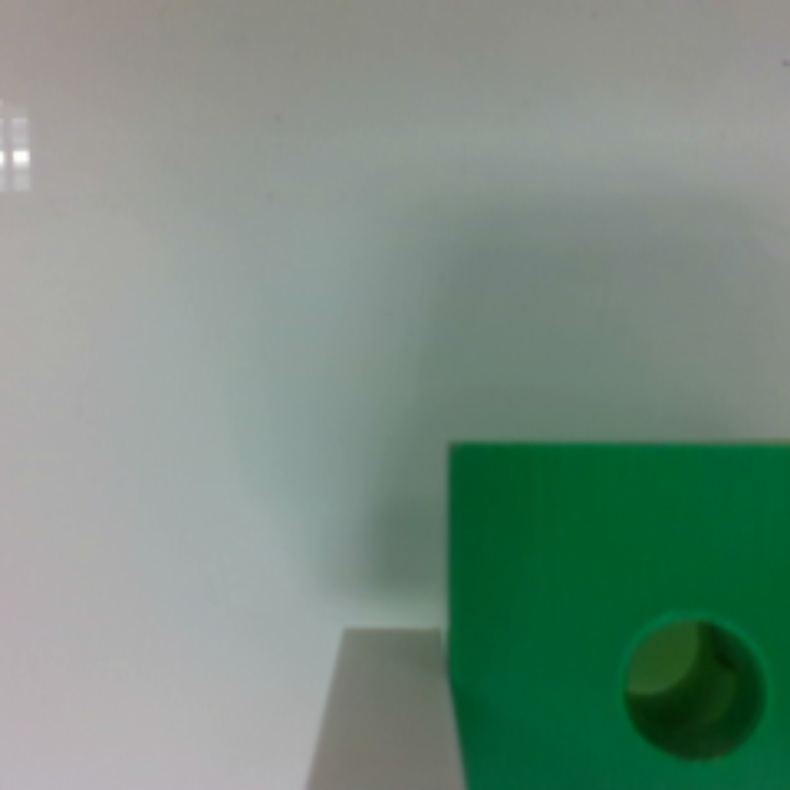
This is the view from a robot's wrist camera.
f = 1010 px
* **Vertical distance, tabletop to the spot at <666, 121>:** 0cm.
